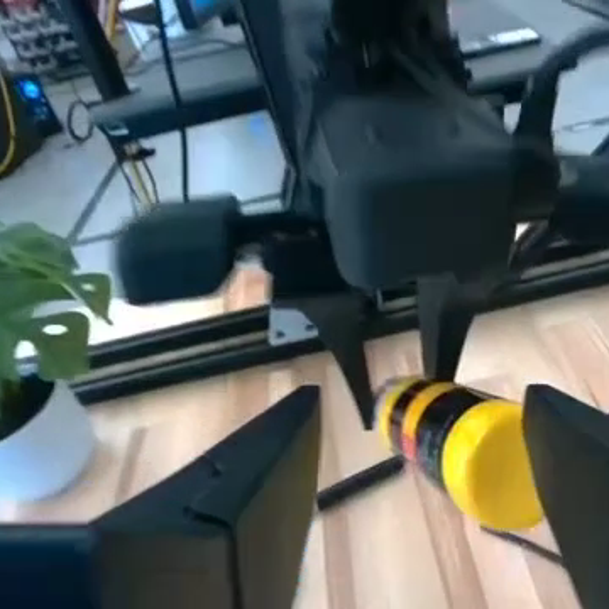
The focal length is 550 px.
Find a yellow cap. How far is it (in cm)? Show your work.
Location: (486, 459)
Edge pixels: (475, 405), (499, 528)
Size in pixels = √((499 - 475)² + (528 - 405)²) = 125 px
True size ≈ 3.4 cm
Depth = focal length × true size / size in pixels = 550 × 3.4 / 125 = 15.0 cm
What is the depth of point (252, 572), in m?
0.064
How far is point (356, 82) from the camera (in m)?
0.169
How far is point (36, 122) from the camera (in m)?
4.064
